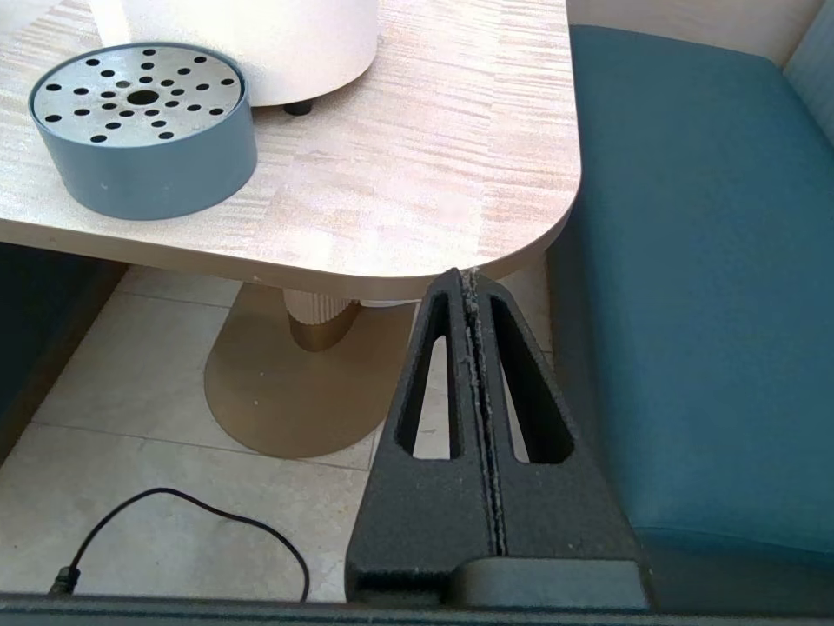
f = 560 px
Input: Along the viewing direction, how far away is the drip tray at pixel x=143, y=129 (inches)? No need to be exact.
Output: 12 inches.
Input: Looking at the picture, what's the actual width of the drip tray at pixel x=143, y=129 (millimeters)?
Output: 111 millimeters.
